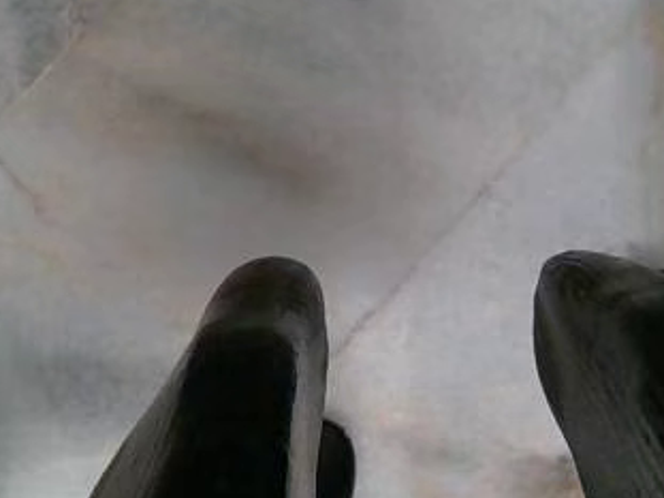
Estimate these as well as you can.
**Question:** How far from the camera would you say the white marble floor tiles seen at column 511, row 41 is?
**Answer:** 68.6 cm

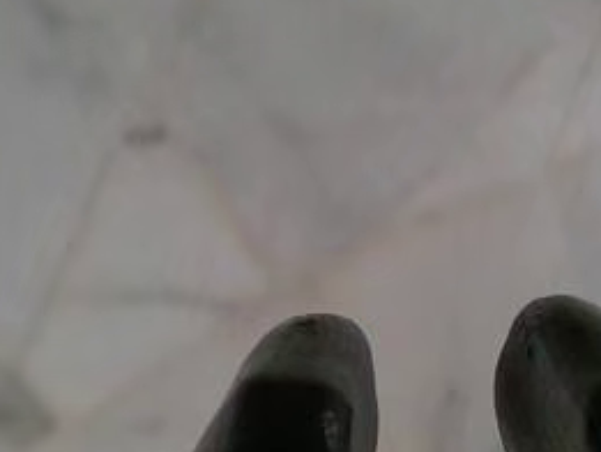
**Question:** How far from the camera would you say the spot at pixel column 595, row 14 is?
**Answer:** 70.8 cm

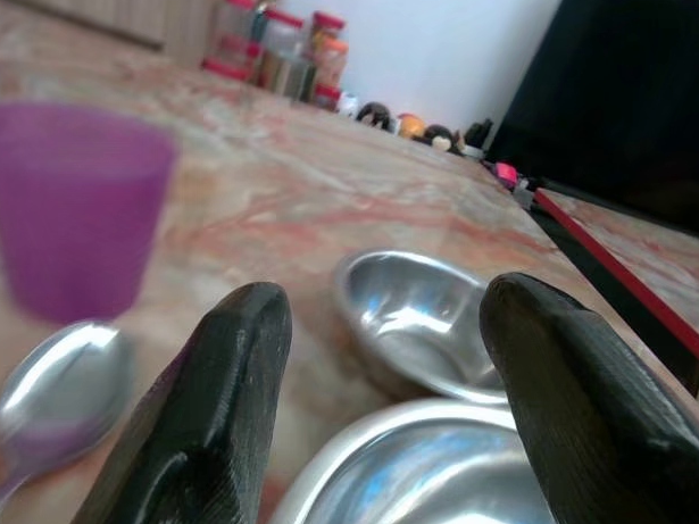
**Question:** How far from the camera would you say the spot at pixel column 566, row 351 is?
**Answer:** 6.9 cm

